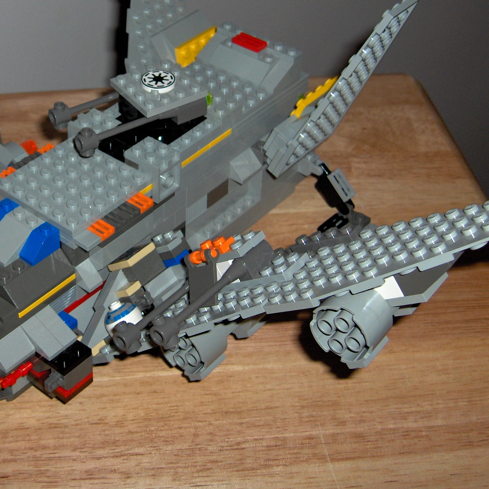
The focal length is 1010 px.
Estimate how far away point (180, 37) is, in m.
0.526
